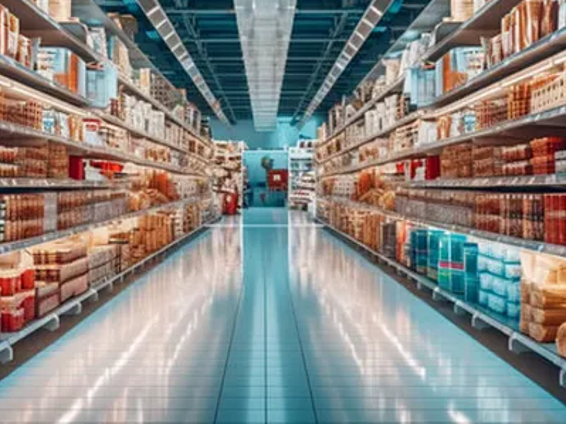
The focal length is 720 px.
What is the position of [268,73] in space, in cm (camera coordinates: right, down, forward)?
(-32, -307, 1586)

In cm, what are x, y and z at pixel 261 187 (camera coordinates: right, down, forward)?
(-109, -123, 3654)

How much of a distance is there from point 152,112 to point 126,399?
725 centimetres

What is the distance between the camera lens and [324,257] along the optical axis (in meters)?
10.8

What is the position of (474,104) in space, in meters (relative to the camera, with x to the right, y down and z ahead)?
(1.63, -0.92, 6.16)

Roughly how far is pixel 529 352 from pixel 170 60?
14.6 metres

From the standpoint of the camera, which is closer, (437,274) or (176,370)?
(176,370)

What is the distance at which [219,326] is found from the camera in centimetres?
555

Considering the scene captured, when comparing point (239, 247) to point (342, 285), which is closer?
point (342, 285)

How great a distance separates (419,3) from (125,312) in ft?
26.2

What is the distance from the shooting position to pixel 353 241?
12.5 meters

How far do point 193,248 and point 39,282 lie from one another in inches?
284

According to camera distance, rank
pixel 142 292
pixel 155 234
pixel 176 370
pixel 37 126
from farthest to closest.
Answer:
1. pixel 155 234
2. pixel 142 292
3. pixel 37 126
4. pixel 176 370

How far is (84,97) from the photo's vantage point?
6.24 meters

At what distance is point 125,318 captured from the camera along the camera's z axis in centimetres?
588

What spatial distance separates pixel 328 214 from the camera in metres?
17.6

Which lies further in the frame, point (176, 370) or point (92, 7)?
point (92, 7)

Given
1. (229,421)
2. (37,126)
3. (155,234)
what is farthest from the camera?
(155,234)

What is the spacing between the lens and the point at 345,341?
5.05 meters

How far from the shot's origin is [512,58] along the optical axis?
4508 millimetres

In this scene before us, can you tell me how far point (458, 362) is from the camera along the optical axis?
447cm

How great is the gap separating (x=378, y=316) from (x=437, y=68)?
2.32 meters

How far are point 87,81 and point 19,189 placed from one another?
137 cm
